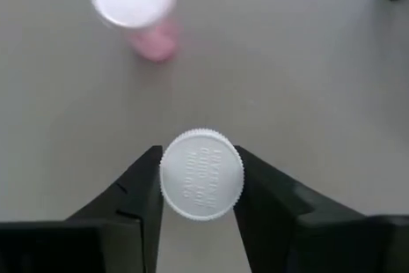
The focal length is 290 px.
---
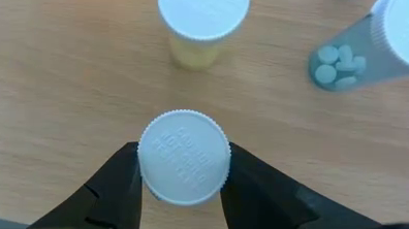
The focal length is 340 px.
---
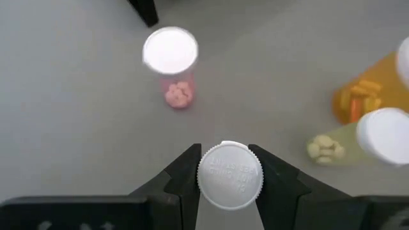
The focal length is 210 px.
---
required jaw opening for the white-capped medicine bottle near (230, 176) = 25mm.
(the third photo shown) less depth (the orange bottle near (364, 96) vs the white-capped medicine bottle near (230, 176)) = The white-capped medicine bottle.
